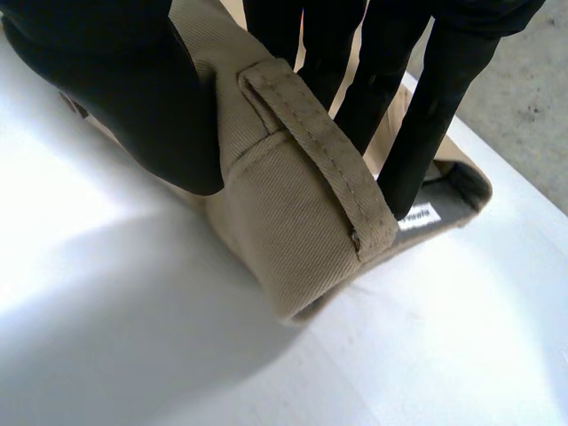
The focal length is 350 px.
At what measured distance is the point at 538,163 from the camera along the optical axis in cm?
53.4

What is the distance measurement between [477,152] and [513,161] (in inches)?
3.75

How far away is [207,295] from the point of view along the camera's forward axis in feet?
0.491

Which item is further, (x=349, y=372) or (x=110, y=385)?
(x=349, y=372)

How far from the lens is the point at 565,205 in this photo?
0.524 m

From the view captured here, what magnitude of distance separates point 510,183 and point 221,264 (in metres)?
0.481

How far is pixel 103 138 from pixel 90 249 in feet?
0.218

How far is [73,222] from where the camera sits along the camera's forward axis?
14.4 centimetres

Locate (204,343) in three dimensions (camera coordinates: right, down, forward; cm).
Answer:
(-3.0, 5.3, 13.8)

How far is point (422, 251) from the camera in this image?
0.252m

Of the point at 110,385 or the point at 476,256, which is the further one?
the point at 476,256

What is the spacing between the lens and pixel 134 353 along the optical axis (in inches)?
4.90

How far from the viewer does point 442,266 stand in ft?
0.829

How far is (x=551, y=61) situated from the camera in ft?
1.622

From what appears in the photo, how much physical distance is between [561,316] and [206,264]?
30.8 cm

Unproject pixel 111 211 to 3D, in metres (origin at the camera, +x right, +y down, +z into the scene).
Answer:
(-0.075, 0.001, 0.155)

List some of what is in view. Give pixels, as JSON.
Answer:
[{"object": "small white label", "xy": [415, 216]}]

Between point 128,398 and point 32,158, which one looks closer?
point 128,398
